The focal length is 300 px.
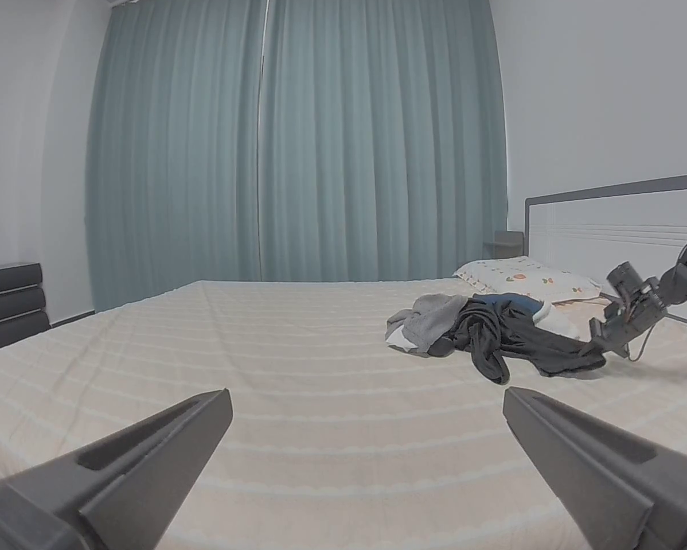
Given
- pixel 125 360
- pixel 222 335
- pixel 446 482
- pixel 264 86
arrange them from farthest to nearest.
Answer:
pixel 264 86, pixel 222 335, pixel 125 360, pixel 446 482

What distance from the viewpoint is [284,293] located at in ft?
4.606

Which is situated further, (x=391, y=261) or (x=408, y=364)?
(x=391, y=261)

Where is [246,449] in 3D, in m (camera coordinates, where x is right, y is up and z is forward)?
(-0.140, -0.252, 0.388)

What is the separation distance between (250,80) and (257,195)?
2.738ft

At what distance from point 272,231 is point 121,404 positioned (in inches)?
62.33

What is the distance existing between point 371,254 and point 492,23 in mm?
1965

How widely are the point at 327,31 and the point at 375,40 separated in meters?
0.346

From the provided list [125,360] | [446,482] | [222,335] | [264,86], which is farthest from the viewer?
[264,86]

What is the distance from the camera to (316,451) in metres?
0.392

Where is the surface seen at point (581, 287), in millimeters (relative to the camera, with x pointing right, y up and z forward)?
(919, -64, 950)

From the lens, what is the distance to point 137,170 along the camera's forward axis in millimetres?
1960

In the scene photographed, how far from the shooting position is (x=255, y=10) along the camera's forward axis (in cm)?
168.0

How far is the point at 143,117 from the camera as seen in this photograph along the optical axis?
1.885 meters

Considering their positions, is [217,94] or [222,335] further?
[217,94]

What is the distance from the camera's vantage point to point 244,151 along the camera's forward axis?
1.874 metres

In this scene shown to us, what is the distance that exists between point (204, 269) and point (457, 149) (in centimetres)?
194.7

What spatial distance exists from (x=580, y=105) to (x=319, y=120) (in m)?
1.513

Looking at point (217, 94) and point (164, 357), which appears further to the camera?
point (217, 94)

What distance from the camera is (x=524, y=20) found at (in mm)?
1184

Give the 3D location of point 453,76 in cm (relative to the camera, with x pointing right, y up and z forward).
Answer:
(74.3, 135.5, 168.7)

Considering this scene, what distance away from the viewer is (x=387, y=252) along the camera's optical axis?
192.0 cm

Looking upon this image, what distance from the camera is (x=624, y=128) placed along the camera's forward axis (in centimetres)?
72.5
